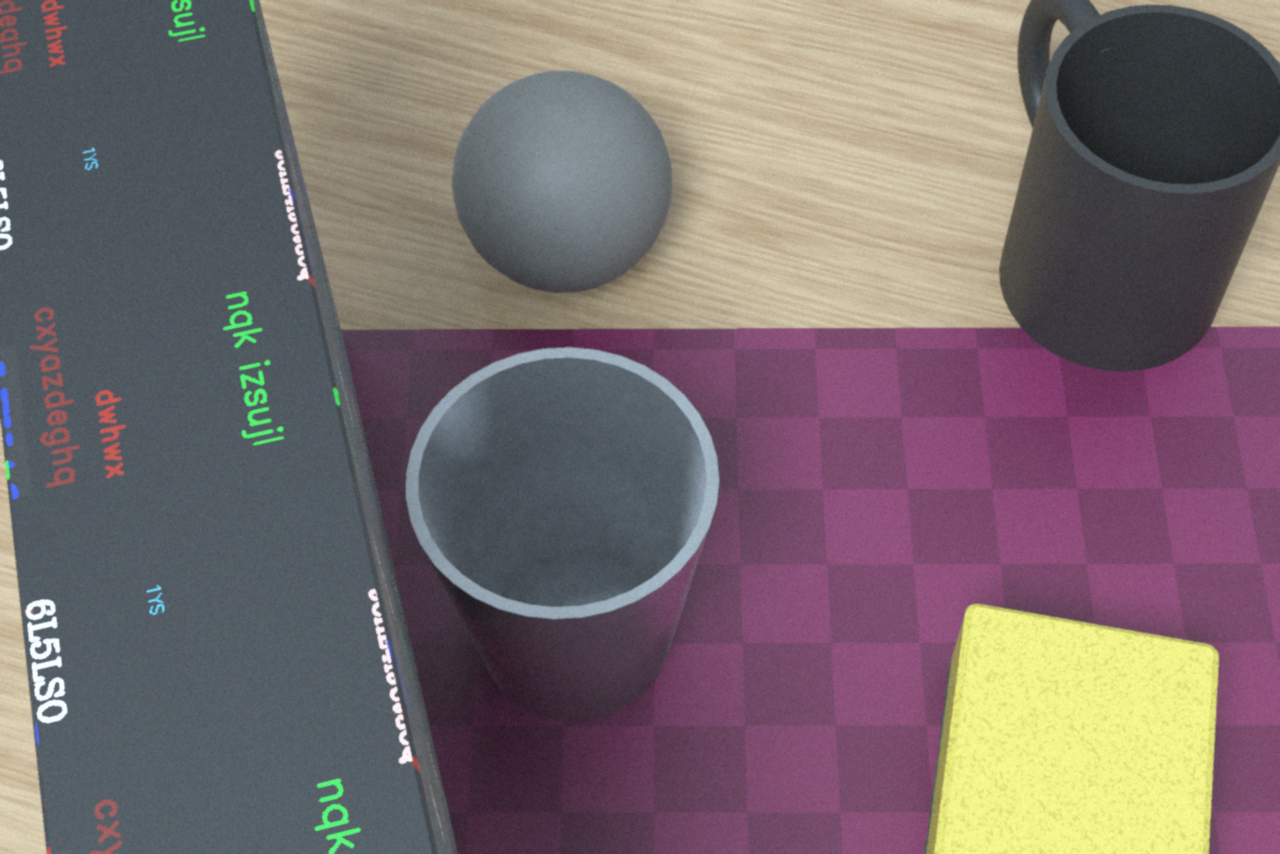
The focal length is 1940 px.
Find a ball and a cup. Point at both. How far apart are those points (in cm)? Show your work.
Ball: pixel (562, 181), depth ~ 55.5 cm
Cup: pixel (565, 522), depth ~ 54.1 cm
Difference in the image plane ~ 9.7 cm
Depth difference = 55.5 - 54.1 = 1.4 cm
Distance = sqrt(difference in the image plane**2 + depth difference**2) = sqrt(9.7**2 + 1.4**2) = 9.8 cm
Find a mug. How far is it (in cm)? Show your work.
Location: (1109, 228)
Edges: (1020, 178), (1264, 198)
Size in pixels = sqrt((1264 - 1020)**2 + (198 - 178)**2) = 245 px
Real size ~ 6.8 cm
Distance from the camera = focal length * real size / size in pixels = 1940 * 6.8 / 245 = 53.8 cm
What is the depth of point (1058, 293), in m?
0.569
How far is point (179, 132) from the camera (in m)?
0.369
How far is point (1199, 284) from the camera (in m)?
0.555
